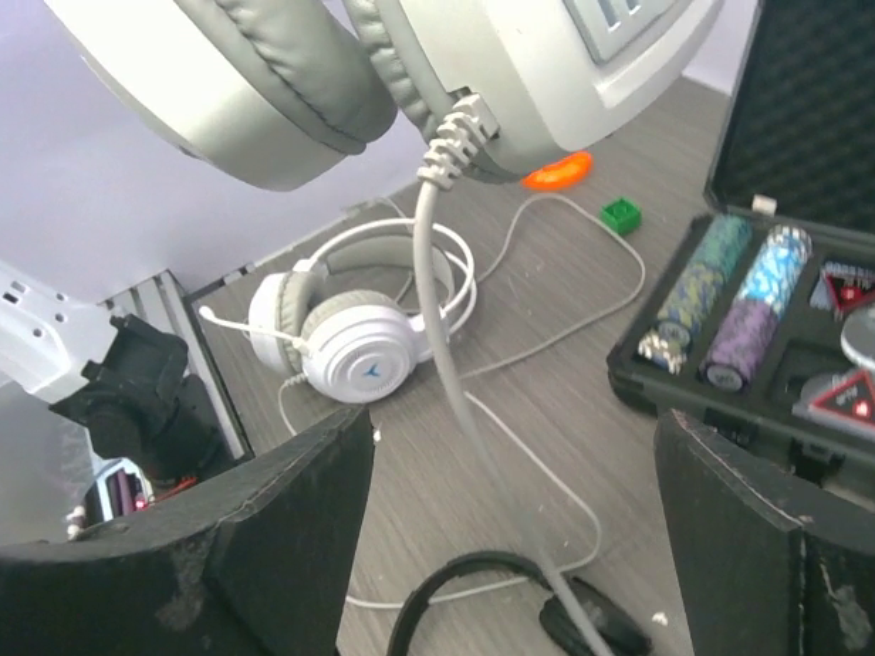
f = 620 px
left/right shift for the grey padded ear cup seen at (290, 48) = 4.4 centimeters left.
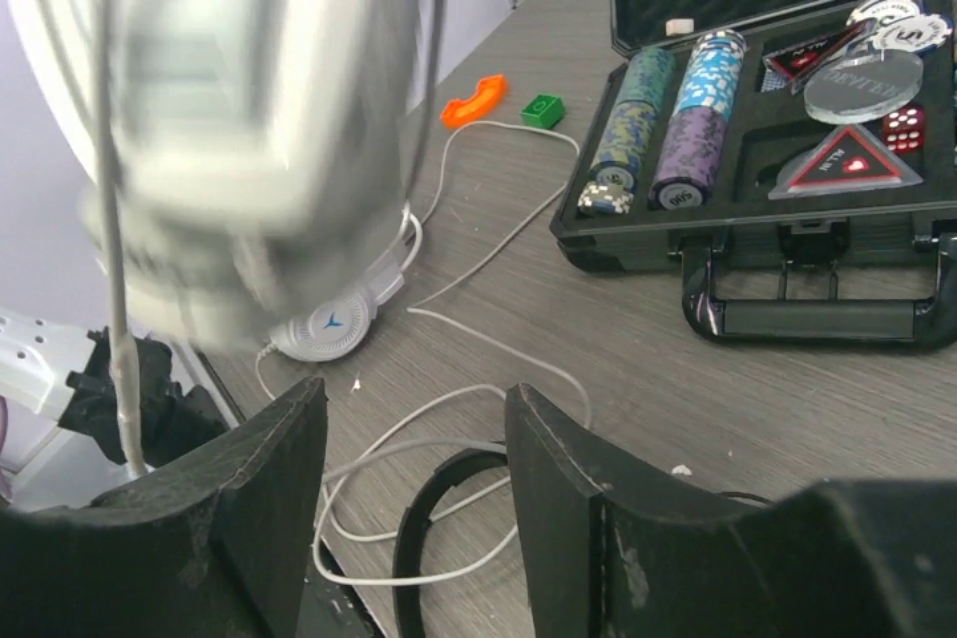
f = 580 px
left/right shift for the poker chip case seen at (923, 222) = 25.5 centimeters right.
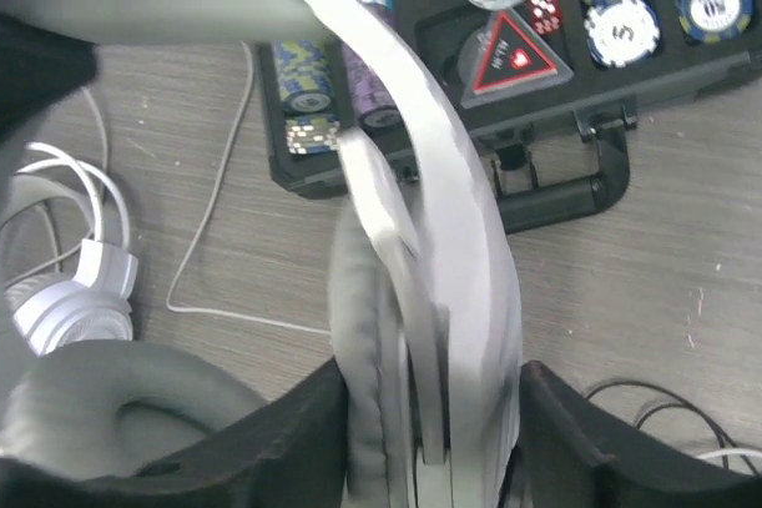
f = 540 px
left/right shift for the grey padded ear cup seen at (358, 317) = 1.6 centimeters left.
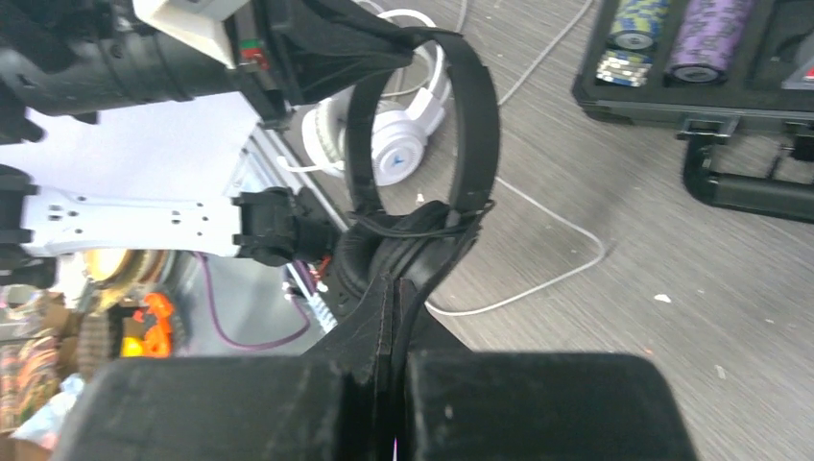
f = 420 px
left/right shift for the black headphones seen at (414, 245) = 1.0 centimeters right.
